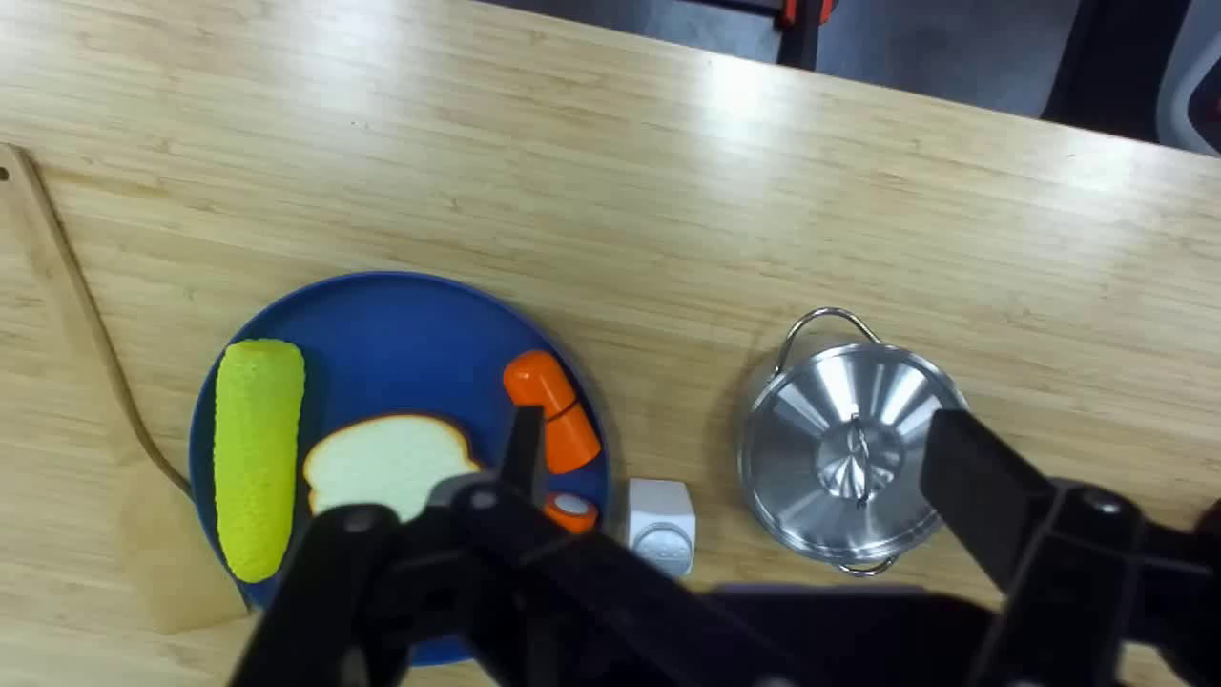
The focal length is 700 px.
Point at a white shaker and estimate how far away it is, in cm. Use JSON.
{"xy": [662, 525], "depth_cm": 36.3}
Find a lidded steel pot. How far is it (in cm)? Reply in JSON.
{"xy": [849, 454], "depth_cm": 36.1}
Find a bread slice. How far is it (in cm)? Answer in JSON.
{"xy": [392, 462], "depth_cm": 39.4}
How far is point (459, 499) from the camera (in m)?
0.114
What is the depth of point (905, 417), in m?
0.362
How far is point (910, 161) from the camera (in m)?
0.380
